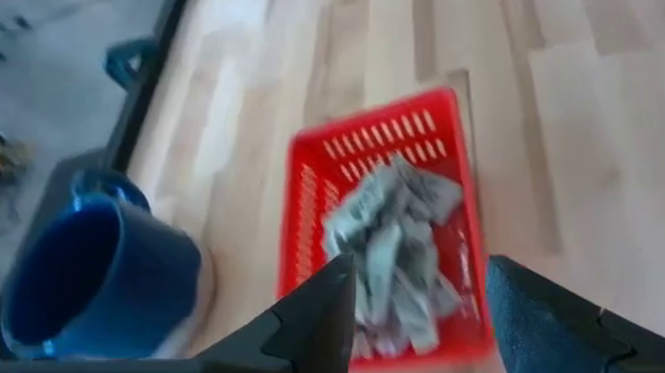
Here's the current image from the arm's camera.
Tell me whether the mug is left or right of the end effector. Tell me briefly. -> Pretty sure it's left.
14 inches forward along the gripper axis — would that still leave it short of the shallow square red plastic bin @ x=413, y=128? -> No.
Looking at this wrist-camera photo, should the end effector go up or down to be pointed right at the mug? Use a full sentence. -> It has to go down to point at the mug.
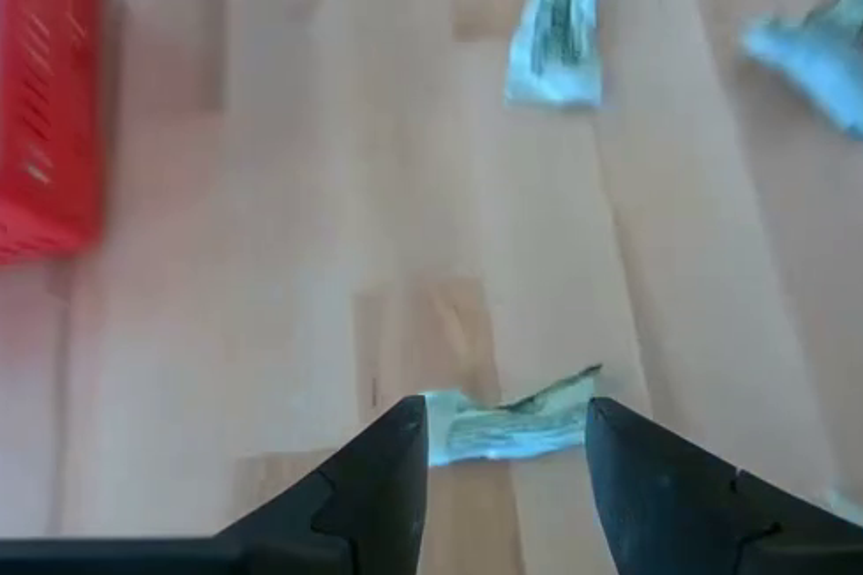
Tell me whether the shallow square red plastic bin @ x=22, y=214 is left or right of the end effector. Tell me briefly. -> Pretty sure it's left.
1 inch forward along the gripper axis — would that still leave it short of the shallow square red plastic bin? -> Yes.
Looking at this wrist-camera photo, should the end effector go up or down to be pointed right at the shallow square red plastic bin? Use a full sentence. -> It has to go up to point at the shallow square red plastic bin.
